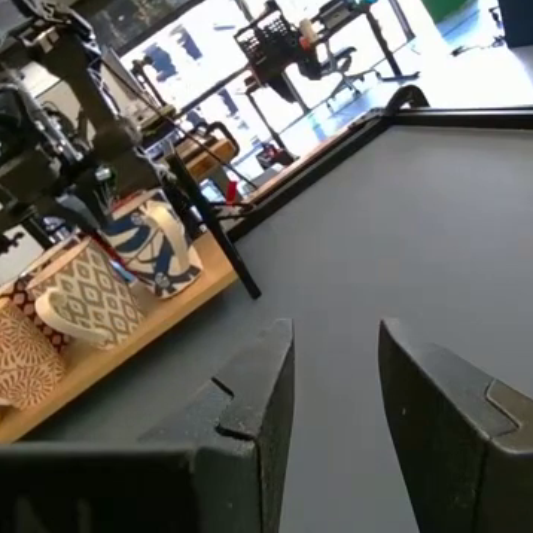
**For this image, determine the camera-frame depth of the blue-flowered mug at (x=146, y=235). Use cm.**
around 51.7 cm

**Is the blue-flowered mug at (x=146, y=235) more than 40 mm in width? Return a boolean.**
true

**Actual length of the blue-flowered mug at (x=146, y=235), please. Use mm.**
around 112 mm

